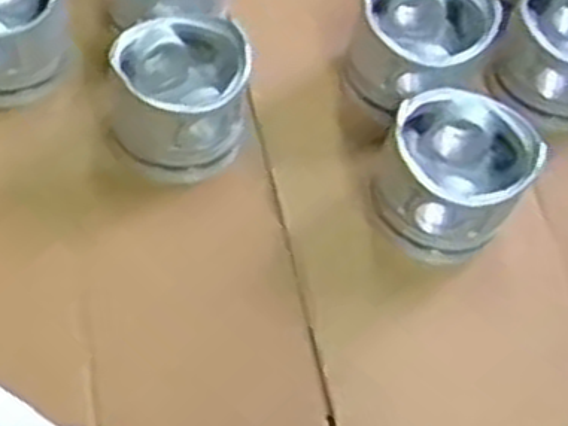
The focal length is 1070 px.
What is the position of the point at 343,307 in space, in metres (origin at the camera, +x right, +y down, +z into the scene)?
(0.042, 0.068, 0.783)

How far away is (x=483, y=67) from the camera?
91.1 cm

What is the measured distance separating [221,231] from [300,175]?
85mm

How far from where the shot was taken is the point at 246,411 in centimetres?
72.8

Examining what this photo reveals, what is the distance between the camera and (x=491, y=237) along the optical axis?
0.798 meters

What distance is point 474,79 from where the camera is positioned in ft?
3.013

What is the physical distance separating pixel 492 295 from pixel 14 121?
383 mm

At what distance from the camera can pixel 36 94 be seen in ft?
2.737

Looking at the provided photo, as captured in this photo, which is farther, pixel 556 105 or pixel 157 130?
pixel 556 105

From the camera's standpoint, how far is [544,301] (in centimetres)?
80.6

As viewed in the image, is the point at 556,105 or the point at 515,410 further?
the point at 556,105

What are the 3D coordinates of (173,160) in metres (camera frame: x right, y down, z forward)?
(-0.083, -0.040, 0.802)

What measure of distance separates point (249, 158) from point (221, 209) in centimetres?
5.3

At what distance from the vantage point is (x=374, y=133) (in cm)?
86.1

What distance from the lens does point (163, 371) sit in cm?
73.2

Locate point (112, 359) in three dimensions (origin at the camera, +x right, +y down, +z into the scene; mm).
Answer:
(-118, 101, 730)

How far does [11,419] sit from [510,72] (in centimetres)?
62.3

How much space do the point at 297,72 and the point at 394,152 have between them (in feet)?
0.829

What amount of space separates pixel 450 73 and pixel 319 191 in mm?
130

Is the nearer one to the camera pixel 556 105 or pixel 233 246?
pixel 233 246

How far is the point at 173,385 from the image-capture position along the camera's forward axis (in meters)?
0.731
